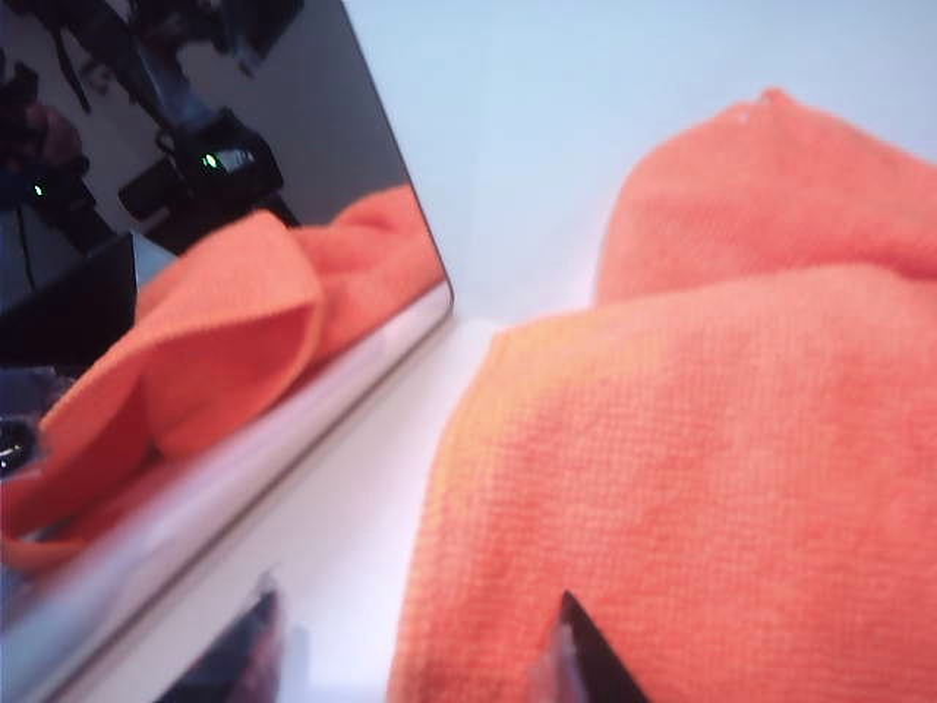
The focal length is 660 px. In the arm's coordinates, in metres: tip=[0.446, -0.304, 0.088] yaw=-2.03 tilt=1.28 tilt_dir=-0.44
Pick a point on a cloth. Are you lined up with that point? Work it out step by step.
Cloth: pixel (703, 438)
Going straight down, the gripper lands at: (415, 619)
Offset right in the picture ≈ 0.046 m
Offset up in the picture ≈ 0.027 m
Picture right, in the arm's axes = (cos(yaw), sin(yaw)) = (cos(-2.03), sin(-2.03)) = (-0.443, -0.896)
Picture up, in the arm's axes = (-sin(yaw), cos(yaw)) = (0.896, -0.443)
Move = offset right × picture right + offset up × picture up = 0.046 × (-0.443, -0.896) + 0.027 × (0.896, -0.443) = (0.004, -0.053) m
Goal = tip + move = (0.446, -0.304) + (0.004, -0.053) = (0.450, -0.357) m
Length of the move = √(0.004² + (-0.053)²) = 0.053 m
Lined up (within 0.02 m)? 0.053 ≥ 0.02, so no
